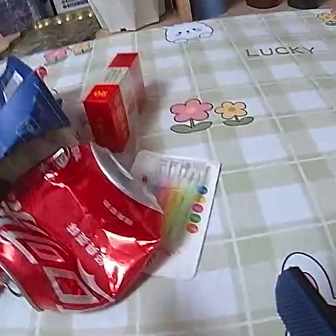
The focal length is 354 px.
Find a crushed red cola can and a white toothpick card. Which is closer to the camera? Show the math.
Crushed red cola can: at (78, 238), depth: about 21.1 cm
White toothpick card: at (186, 209), depth: about 25.6 cm
Depths: 21.1 < 25.6
Closer to the camera: crushed red cola can
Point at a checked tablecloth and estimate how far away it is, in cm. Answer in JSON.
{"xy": [335, 152], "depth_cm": 26.3}
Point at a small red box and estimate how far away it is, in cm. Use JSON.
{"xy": [114, 105], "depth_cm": 29.3}
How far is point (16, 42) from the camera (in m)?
0.71
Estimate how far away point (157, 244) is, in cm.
21.4
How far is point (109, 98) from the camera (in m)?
0.28
